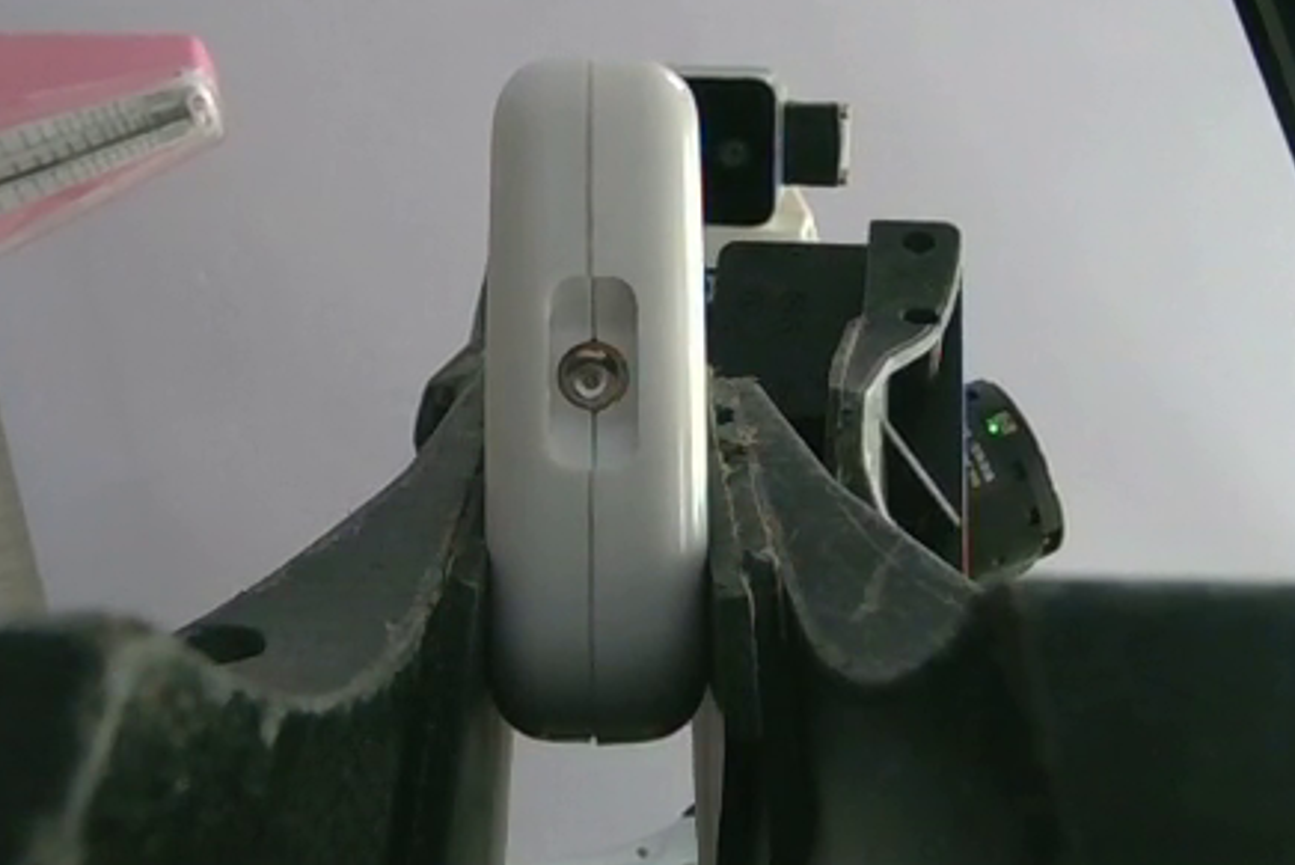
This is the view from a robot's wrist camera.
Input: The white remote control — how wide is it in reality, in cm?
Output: 1.7 centimeters
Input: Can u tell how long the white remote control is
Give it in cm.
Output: 5.2 centimeters
